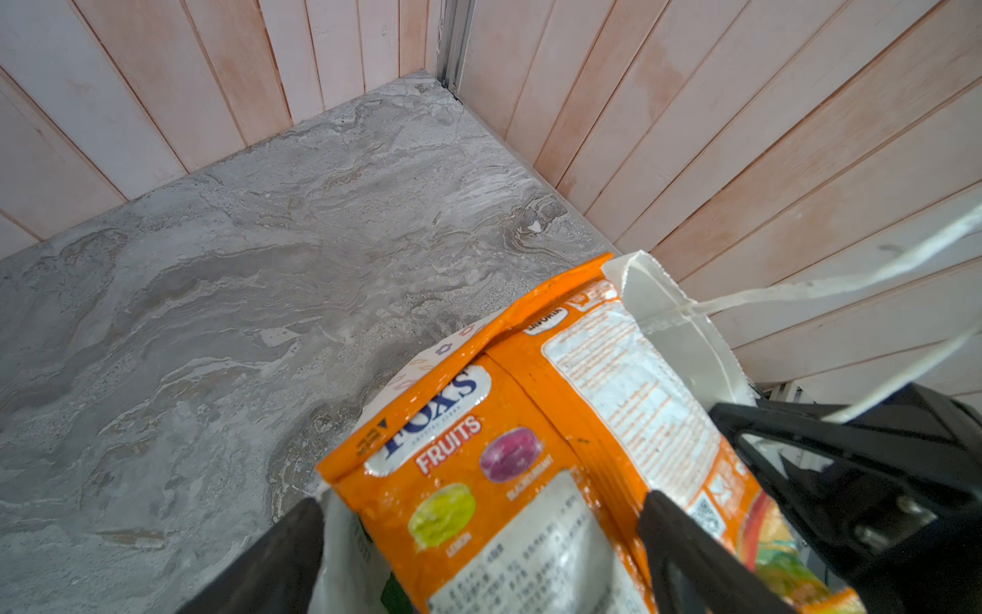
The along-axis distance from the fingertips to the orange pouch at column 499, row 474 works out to 0.6 centimeters.
